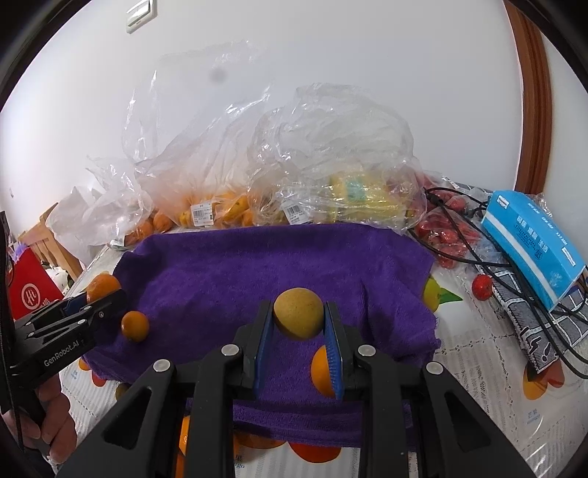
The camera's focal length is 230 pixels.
Input: Going by depth from the camera, is pixel [364, 246] the nearer one relative to pixel [264, 121]? Answer yes or no.
Output: no
Input: does pixel [197, 205] sit further than 31 in away from the lens
Answer yes or no.
Output: no
Input: Does pixel [258, 86] appear closer to the camera than pixel [174, 188] in this picture? Answer yes or no.
Output: yes
